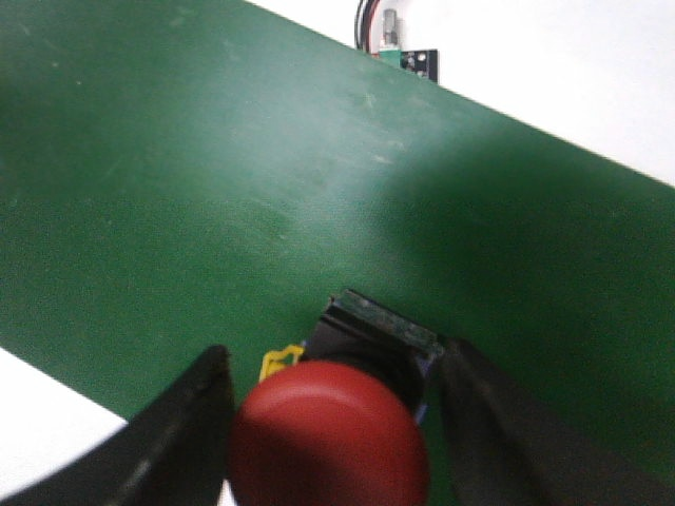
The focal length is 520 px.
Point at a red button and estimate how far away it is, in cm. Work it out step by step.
Position in the image: (322, 436)
Opposite edges: (231, 433), (420, 433)
Size in pixels = 420 - 231 = 189 px
True size ≈ 3.3 cm
Depth = focal length · true size / size in pixels = 520 · 3.3 / 189 = 9.1 cm
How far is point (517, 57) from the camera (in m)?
0.22
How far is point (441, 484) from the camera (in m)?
0.17
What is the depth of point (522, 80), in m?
0.22
